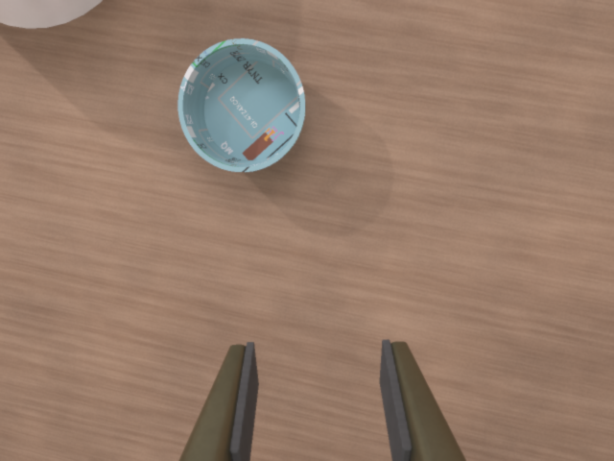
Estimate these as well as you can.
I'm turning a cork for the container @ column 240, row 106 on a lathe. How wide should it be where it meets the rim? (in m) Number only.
0.047

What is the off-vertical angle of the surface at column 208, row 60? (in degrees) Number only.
8

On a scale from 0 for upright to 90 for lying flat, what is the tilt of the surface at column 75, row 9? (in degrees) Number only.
0

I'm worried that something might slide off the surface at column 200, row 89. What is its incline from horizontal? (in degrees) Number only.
80

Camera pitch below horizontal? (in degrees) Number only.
80

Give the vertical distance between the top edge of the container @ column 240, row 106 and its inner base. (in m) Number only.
0.018

